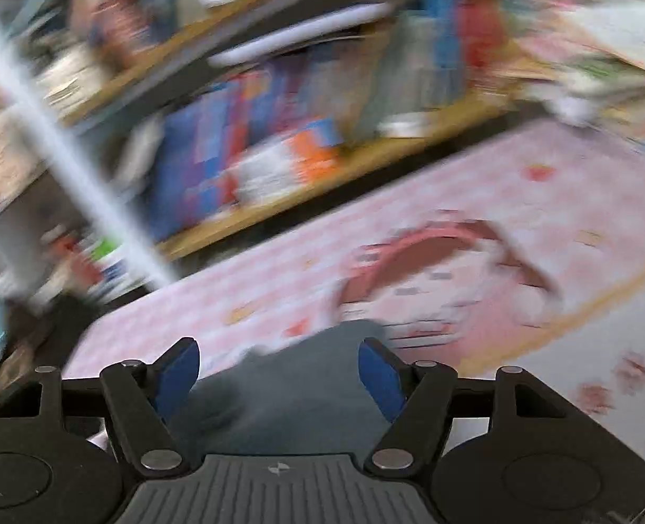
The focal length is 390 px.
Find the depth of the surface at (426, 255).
40.6 centimeters.
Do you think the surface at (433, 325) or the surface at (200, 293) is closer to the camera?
The surface at (433, 325).
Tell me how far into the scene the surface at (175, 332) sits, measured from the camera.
51.6 centimeters.
